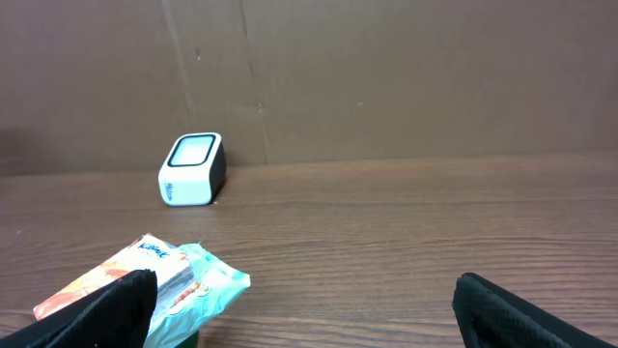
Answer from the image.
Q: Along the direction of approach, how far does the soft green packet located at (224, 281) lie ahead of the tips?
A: 0.085 m
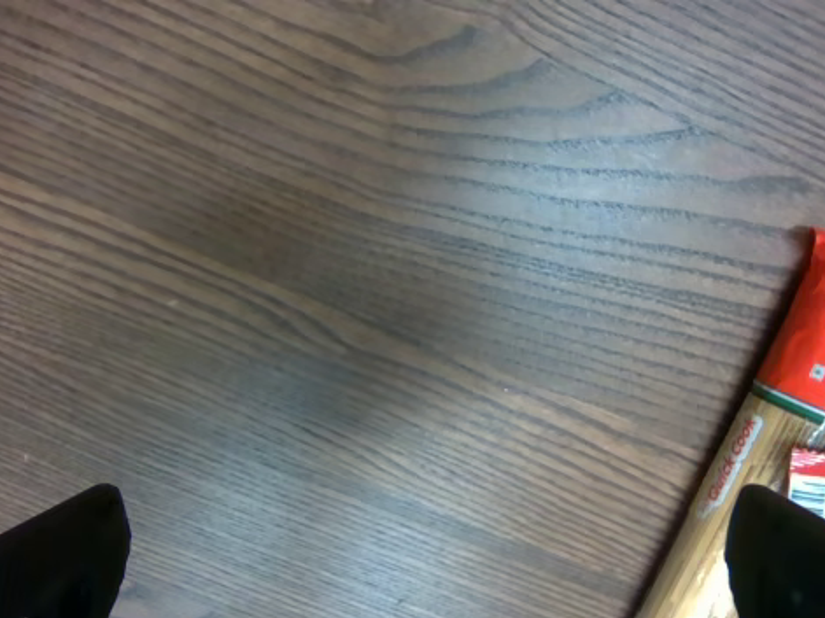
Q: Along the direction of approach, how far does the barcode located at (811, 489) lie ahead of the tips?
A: 0.092 m
